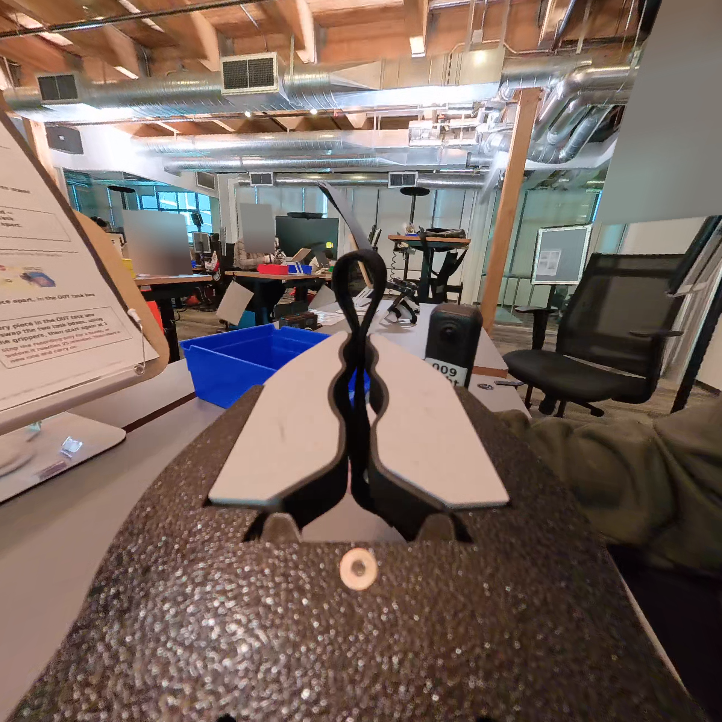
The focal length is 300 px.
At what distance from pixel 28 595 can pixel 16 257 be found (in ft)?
1.030

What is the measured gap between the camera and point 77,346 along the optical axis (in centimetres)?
33.2

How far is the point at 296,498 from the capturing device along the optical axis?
0.213ft

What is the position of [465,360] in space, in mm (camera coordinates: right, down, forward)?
(94, 0, 272)

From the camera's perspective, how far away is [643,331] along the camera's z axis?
1.152 metres

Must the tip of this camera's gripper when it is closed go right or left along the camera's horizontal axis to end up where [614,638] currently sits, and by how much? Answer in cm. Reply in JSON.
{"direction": "right", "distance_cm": 3.8}

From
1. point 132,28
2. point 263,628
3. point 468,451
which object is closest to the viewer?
point 263,628

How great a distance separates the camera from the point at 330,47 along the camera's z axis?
3517mm

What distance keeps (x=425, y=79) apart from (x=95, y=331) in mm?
3908

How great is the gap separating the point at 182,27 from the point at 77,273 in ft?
15.276

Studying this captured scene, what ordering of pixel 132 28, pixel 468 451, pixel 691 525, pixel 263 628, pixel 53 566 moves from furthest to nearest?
pixel 132 28 → pixel 691 525 → pixel 53 566 → pixel 468 451 → pixel 263 628

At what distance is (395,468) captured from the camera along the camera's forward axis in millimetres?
70

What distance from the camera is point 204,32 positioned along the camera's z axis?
11.248ft

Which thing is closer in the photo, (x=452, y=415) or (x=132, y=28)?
(x=452, y=415)

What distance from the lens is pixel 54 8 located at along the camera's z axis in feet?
10.288

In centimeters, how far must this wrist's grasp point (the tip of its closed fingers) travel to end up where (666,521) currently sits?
35.8

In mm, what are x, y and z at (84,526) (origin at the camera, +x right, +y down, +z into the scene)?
(-255, 153, 279)

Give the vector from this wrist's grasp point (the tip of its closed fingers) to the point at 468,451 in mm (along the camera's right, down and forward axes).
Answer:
(27, 33, -69)

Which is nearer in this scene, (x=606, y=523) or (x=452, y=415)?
(x=452, y=415)

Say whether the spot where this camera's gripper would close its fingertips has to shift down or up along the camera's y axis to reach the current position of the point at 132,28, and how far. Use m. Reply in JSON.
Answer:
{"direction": "up", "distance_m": 3.985}

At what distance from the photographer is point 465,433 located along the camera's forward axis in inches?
3.09

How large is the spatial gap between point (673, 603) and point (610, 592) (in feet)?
1.153

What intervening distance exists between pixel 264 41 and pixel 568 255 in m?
4.516

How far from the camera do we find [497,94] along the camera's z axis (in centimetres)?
312.7

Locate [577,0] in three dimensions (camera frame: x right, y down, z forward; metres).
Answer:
(1.947, -3.241, 2.721)

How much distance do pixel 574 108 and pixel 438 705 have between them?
428.9 cm

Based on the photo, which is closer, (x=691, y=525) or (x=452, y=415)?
(x=452, y=415)
